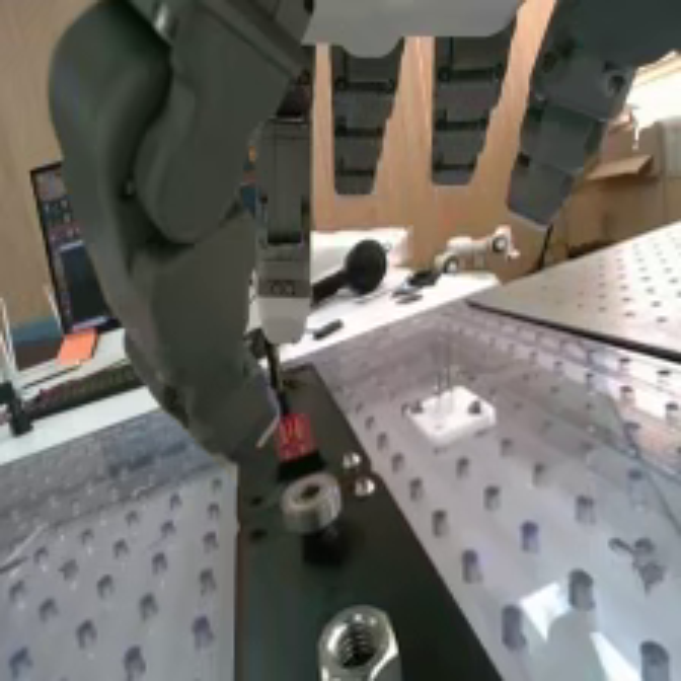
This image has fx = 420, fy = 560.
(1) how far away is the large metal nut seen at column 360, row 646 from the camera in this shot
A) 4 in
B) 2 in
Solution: A)
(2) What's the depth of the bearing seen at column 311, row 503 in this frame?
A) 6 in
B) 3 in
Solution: A)
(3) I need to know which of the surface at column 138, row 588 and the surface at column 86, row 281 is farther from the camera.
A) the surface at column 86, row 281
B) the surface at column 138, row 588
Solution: A)
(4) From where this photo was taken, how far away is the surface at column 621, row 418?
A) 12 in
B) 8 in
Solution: B)
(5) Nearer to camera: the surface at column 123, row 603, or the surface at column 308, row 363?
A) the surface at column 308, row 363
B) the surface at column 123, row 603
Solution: B)
